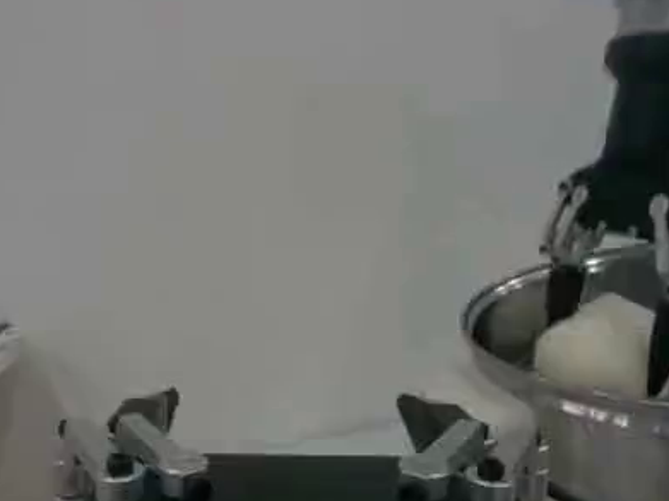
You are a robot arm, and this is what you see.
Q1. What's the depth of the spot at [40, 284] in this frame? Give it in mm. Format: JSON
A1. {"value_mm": 655}

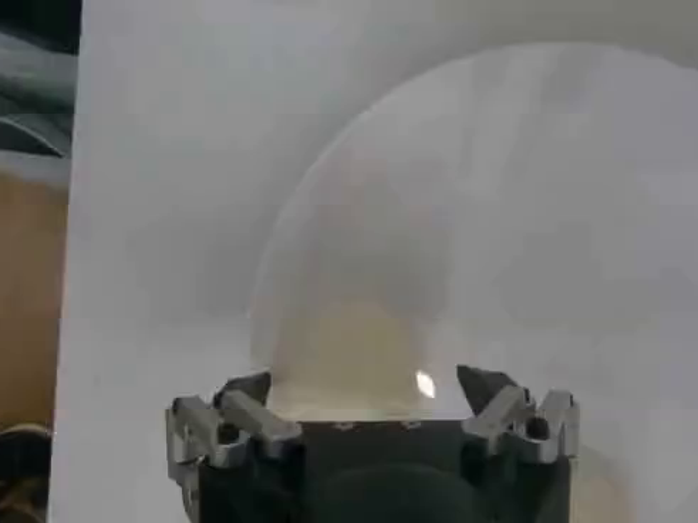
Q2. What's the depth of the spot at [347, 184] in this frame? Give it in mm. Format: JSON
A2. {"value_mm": 239}

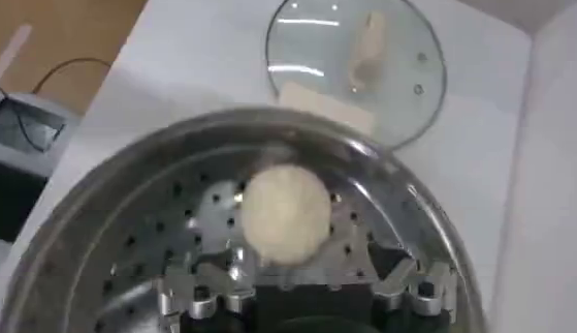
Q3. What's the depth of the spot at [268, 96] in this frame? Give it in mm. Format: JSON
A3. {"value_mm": 487}

